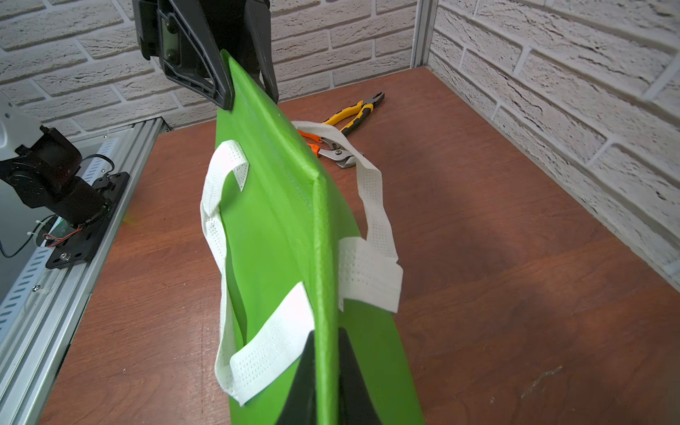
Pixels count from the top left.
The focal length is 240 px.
> Work out how much the end effector should move sideways and vertically to point at the green fabric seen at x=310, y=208. Don't use digits.
Left by eight millimetres, up by forty-seven millimetres
> Could you estimate how far the bag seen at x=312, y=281 is from the fingertips of the gripper? Don't use digits.
Thirty-one millimetres
> how far in front of the tool tip is the green fabric, along the approach
Don't use digits.
Nineteen millimetres
